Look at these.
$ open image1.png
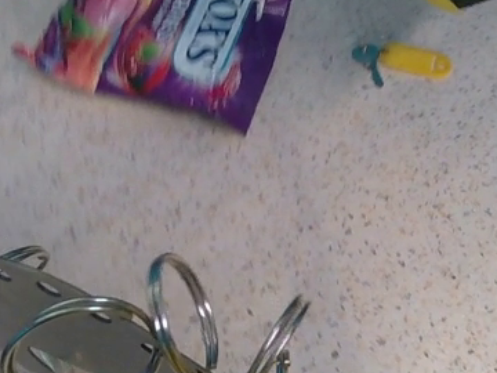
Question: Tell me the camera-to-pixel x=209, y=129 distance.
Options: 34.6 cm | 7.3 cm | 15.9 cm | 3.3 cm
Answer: 34.6 cm

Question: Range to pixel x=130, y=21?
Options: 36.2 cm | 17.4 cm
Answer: 36.2 cm

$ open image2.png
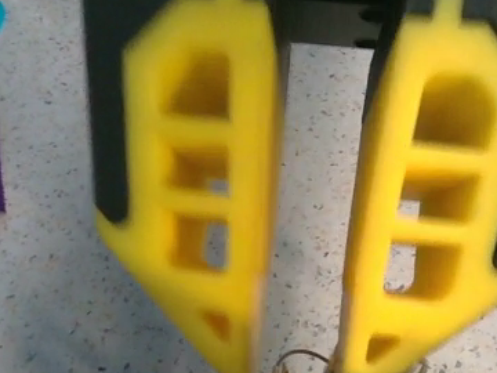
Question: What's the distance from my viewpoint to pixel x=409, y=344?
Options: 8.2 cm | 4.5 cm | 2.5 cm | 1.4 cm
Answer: 8.2 cm

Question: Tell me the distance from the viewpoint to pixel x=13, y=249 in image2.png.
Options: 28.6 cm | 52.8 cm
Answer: 28.6 cm

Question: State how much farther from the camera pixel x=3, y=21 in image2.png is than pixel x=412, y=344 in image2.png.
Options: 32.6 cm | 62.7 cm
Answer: 32.6 cm

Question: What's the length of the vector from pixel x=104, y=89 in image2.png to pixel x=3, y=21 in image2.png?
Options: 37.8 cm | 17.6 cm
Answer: 37.8 cm

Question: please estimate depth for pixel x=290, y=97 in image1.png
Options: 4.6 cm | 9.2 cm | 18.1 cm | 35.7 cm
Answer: 35.7 cm

